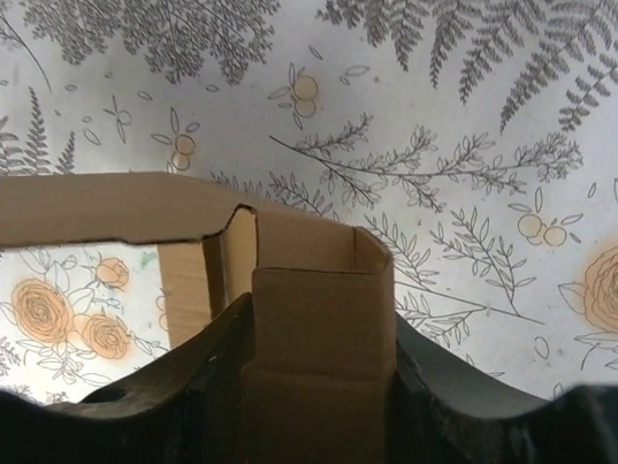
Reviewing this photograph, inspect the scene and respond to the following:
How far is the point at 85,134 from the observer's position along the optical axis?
23.5 centimetres

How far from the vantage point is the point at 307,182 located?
0.704 ft

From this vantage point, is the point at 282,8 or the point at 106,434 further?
the point at 282,8

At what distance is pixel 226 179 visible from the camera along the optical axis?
0.22 metres

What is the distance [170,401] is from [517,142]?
0.543 feet

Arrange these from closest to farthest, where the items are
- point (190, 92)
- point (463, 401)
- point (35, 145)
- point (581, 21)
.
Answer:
point (463, 401) < point (581, 21) < point (190, 92) < point (35, 145)

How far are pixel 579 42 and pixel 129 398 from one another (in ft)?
0.60

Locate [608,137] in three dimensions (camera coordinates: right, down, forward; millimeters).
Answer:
(110, -35, 181)

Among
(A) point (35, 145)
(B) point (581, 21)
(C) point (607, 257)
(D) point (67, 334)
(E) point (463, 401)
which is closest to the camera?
(E) point (463, 401)

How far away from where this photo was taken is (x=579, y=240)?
0.636 feet

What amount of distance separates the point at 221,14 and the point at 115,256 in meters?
0.13

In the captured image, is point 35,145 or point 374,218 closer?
point 374,218

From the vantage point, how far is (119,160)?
235mm

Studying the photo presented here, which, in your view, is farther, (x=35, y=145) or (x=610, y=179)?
(x=35, y=145)

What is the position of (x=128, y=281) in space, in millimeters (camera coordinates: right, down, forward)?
(-92, 25, 254)

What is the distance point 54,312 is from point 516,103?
252 millimetres

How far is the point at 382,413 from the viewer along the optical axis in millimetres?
98

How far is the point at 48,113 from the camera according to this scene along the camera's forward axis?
0.778 feet

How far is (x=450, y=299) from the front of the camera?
21.4cm

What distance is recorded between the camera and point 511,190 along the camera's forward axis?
0.20m

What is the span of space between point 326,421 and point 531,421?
7.3 cm

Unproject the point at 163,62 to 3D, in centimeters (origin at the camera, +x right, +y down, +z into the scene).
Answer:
(-6.2, -7.3, 21.5)

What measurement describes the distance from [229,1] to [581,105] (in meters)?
0.14
